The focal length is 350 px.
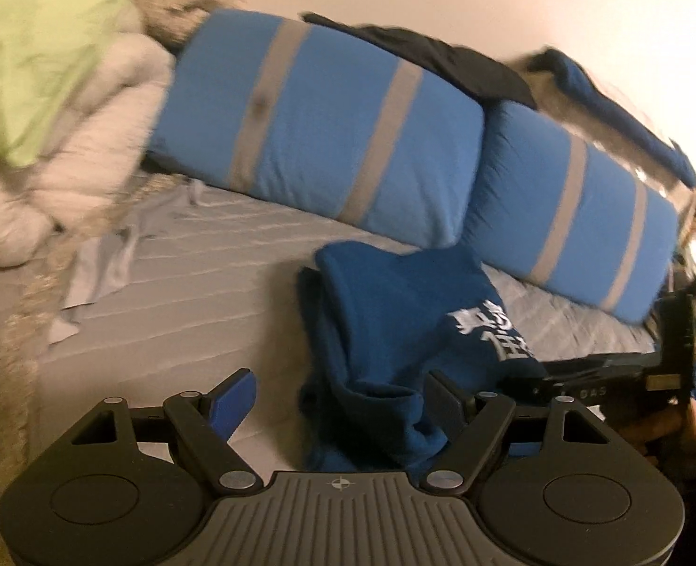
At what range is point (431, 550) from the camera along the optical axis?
4.2cm

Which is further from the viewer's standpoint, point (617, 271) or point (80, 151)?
point (617, 271)

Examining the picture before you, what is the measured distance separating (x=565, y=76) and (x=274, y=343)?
0.748 meters

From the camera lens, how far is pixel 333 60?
48.9cm

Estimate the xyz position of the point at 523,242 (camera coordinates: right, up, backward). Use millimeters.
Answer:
(332, 79, -600)

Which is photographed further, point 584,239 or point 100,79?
point 584,239

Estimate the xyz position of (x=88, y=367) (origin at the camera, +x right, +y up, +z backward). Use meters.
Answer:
(-0.221, -0.069, -0.230)

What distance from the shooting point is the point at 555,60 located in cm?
56.5

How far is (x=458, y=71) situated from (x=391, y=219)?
1.083ft

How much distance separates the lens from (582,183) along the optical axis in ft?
1.837

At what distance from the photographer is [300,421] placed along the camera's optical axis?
26.6cm

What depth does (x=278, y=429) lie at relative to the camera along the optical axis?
10.00 inches

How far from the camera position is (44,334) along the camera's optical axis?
0.226 metres

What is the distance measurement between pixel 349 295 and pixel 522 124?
50.6cm

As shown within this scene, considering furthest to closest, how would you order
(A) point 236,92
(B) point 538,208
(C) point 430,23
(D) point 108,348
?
(C) point 430,23
(B) point 538,208
(A) point 236,92
(D) point 108,348

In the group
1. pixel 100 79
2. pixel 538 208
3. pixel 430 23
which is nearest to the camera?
pixel 100 79

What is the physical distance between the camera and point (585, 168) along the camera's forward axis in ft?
1.822

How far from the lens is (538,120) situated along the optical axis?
55.1 centimetres

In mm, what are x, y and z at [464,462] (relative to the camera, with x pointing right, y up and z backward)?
(26, -39, -66)

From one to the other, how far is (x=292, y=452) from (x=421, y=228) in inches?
17.76

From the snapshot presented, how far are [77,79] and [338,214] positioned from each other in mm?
455

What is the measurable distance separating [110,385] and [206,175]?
403 millimetres

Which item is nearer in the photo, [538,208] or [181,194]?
[181,194]
